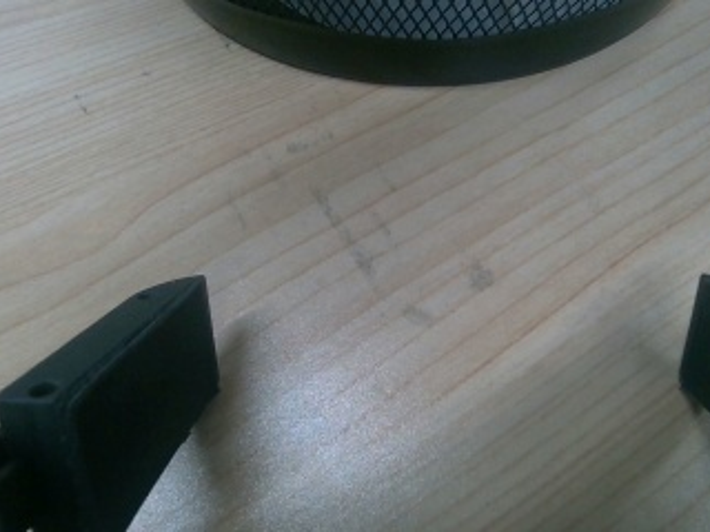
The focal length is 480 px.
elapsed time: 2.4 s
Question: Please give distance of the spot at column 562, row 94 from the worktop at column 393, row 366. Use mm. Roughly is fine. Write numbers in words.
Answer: Seventy-two millimetres.

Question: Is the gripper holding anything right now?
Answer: No, nothing

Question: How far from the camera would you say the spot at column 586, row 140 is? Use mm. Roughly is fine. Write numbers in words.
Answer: Ninety-eight millimetres.

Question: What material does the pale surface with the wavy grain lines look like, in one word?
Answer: Wood

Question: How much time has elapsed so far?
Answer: The elapsed time is 2.4 seconds.

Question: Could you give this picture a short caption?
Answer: A gripper's dark fingers are open above a scuffed, pale wood-grain surface, near a dark mesh object.

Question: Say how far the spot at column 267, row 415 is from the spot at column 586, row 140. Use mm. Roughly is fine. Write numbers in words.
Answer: Eighty-three millimetres.

